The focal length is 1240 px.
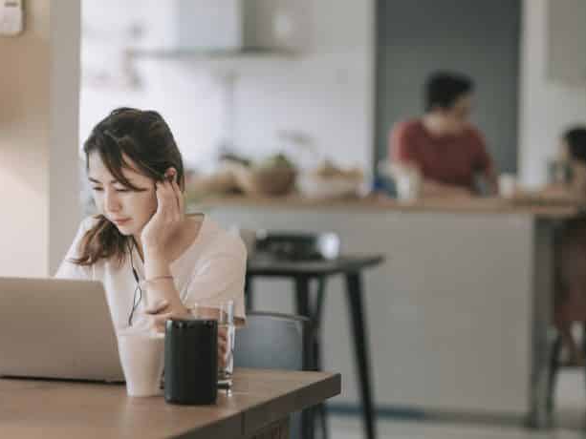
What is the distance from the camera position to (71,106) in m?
2.83

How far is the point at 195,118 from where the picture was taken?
29.5ft

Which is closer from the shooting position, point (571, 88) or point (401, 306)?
point (401, 306)

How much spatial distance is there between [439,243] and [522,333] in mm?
499

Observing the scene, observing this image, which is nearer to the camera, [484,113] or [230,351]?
[230,351]

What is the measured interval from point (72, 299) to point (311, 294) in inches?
148

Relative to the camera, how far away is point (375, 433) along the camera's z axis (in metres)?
4.55

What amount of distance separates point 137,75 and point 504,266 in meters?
4.57

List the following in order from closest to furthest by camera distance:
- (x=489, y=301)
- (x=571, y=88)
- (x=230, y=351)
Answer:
(x=230, y=351), (x=489, y=301), (x=571, y=88)

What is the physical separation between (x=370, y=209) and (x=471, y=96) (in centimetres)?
327

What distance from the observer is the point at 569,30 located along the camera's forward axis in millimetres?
7929

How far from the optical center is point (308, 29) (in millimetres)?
8727

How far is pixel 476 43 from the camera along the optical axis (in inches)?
328

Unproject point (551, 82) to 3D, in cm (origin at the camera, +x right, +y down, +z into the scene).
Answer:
(171, -91, 825)

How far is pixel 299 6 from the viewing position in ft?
28.7

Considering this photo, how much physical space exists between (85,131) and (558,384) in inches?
108

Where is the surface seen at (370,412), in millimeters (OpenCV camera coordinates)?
(265, 663, 4262)

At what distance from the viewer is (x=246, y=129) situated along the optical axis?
889 cm

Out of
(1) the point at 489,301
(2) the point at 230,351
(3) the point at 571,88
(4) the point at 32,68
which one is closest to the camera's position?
(2) the point at 230,351

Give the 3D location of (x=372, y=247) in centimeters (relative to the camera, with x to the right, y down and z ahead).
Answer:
(33, 12, 525)

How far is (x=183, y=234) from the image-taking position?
2.23 meters

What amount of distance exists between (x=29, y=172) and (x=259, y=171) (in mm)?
2651

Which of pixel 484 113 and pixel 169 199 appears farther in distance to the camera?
pixel 484 113
